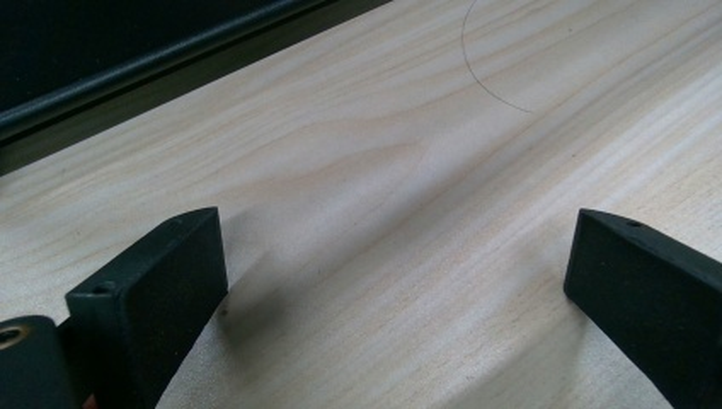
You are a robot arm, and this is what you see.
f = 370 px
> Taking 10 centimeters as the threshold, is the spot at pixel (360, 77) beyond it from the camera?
Yes.
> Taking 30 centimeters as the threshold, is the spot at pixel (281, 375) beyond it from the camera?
No.
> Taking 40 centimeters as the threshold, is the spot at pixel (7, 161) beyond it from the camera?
No.
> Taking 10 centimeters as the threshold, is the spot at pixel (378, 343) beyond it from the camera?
Yes.
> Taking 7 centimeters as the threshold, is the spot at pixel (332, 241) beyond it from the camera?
Yes.
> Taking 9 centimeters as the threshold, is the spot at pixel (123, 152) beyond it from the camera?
Yes.
